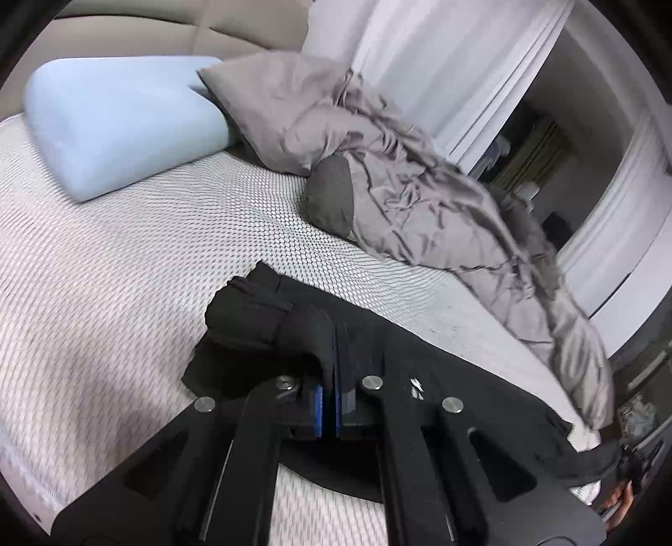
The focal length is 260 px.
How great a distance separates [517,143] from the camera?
9.690 ft

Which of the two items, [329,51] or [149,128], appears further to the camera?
[329,51]

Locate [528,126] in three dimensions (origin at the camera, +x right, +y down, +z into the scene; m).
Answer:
(3.139, -2.188, 2.736)

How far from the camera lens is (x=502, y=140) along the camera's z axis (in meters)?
3.035

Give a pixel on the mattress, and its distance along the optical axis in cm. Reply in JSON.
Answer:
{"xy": [126, 269], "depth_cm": 23.0}

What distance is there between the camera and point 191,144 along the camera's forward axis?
1.377ft

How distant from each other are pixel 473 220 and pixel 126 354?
2.968ft

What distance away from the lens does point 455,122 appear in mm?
1487

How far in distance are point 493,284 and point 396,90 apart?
1531mm

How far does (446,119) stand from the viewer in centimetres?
152.7

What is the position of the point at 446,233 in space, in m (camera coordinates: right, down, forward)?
(0.318, -0.083, 0.652)

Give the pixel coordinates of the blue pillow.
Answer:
[122, 126]

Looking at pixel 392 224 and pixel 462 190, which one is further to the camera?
pixel 462 190

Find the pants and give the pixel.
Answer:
[420,361]

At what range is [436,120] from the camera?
155.3cm

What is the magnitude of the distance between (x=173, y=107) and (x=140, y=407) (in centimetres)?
46.4

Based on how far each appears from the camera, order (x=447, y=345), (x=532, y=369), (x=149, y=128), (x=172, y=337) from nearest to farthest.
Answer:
(x=172, y=337) → (x=149, y=128) → (x=447, y=345) → (x=532, y=369)

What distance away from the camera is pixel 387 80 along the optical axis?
1.464 meters

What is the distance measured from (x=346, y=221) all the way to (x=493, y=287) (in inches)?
21.69

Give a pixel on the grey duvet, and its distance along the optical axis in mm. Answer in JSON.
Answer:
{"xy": [420, 202], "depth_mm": 678}

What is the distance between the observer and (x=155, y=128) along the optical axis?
31.0cm
